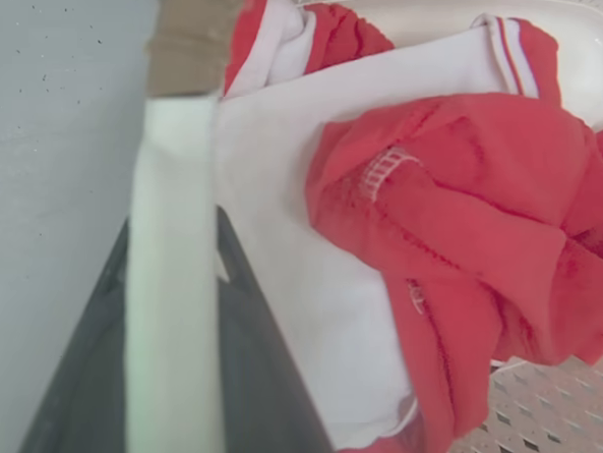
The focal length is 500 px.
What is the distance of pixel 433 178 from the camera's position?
0.567 feet

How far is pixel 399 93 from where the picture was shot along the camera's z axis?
0.19 metres

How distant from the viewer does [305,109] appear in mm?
180

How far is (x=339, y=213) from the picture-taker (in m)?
0.17

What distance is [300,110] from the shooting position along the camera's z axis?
0.18 m

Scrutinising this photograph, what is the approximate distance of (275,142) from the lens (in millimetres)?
178

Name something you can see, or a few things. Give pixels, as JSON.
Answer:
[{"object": "side handle", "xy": [172, 142]}]

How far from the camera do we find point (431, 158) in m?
0.17

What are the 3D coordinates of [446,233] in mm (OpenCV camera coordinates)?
(44, 2, 168)

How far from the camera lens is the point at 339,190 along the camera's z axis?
168mm
